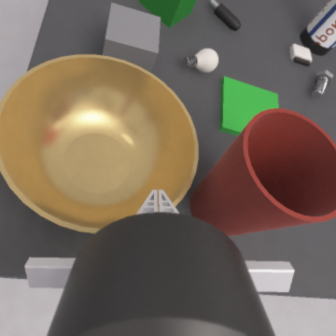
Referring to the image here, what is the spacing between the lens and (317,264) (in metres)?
0.281

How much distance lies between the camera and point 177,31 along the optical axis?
1.154 ft

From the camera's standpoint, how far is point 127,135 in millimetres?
262

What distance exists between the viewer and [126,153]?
25.7 centimetres

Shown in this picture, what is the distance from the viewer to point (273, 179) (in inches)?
9.42

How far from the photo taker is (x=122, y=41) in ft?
0.821

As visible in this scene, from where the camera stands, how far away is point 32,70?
202 mm

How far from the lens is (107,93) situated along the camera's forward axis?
0.824 feet

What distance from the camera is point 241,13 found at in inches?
16.13
